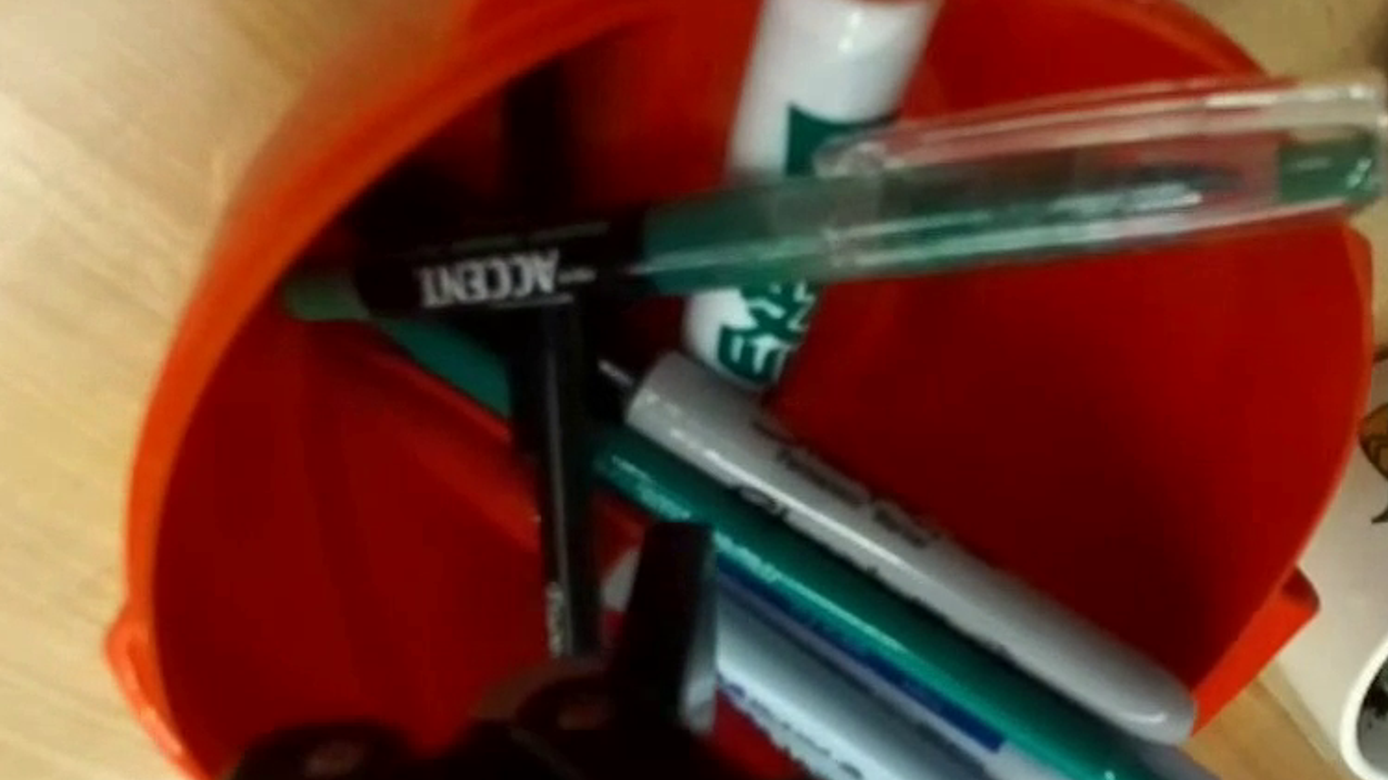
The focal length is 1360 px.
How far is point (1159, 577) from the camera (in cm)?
18.9
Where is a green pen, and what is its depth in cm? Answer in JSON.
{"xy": [1064, 736], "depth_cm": 16.7}
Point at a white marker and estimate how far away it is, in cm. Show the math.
Pixel: (694, 412)
Edges: (641, 381), (1191, 728)
Apparent span = sqrt((1191 - 641)^2 + (728 - 381)^2) = 650 px
Real span ≈ 8.2 cm
Distance from the camera = focal length * real span / apparent span = 1360 * 8.2 / 650 = 17.2 cm
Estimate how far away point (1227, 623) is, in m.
0.181
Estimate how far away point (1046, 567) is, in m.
0.200
